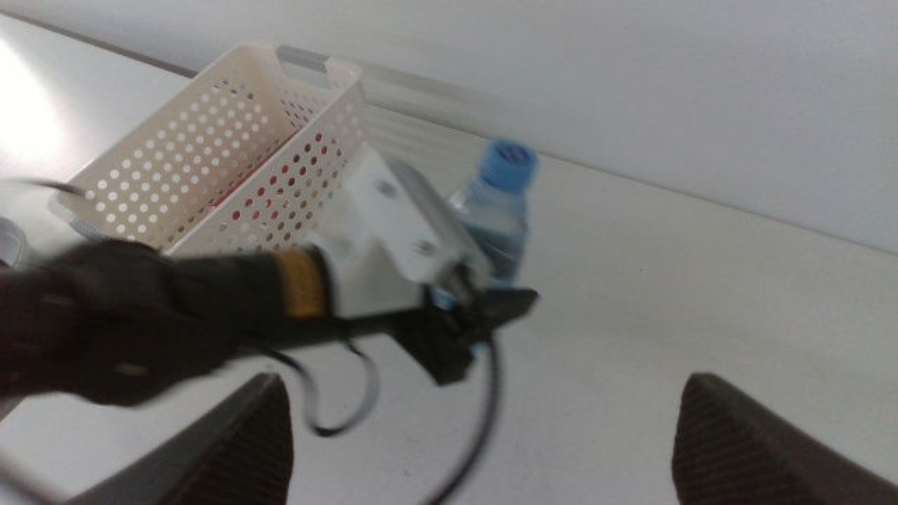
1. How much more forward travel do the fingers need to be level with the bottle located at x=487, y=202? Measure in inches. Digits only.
10.1
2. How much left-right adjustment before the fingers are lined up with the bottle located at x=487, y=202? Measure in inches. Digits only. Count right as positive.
0.6
